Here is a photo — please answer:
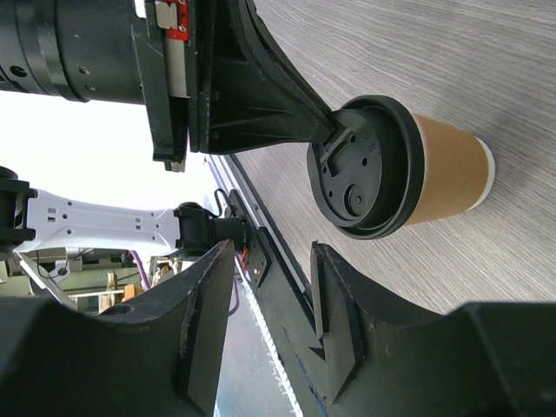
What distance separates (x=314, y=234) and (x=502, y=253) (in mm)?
230

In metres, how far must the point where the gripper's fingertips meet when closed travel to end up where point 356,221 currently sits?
0.068

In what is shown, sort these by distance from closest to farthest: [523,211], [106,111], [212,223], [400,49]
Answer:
1. [523,211]
2. [400,49]
3. [212,223]
4. [106,111]

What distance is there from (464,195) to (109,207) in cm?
40.4

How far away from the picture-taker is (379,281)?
1.095 feet

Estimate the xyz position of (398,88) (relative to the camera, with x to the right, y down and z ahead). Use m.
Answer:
(0.110, -0.111, 0.312)

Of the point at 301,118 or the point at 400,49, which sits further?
the point at 400,49

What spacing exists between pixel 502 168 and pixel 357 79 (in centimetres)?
18.4

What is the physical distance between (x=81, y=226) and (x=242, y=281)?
30.7 cm

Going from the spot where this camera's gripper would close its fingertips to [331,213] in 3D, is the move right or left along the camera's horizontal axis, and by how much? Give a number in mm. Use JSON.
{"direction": "right", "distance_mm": 36}

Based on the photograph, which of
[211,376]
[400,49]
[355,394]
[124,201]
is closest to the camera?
[355,394]

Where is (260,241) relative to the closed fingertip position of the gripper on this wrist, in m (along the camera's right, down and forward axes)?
(-0.028, 0.037, 0.405)

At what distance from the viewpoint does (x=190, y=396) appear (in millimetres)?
81

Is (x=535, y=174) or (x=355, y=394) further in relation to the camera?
(x=535, y=174)

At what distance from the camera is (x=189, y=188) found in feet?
2.923

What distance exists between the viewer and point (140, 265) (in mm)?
501

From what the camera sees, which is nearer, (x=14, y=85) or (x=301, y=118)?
(x=14, y=85)

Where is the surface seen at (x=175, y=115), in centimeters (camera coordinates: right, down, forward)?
(-5.0, -4.5, 16.3)

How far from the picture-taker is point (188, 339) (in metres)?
0.077

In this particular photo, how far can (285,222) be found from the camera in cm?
50.0

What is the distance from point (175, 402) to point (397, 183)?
0.147 metres

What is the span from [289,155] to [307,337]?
0.818ft

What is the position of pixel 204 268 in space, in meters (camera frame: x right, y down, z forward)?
(-0.024, 0.019, 0.107)

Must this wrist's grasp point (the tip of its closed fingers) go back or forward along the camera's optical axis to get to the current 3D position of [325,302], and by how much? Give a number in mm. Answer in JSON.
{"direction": "back", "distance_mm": 36}

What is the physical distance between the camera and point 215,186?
769mm

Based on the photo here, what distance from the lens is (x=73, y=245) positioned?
1.339 feet

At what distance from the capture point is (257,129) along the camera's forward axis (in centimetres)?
20.0
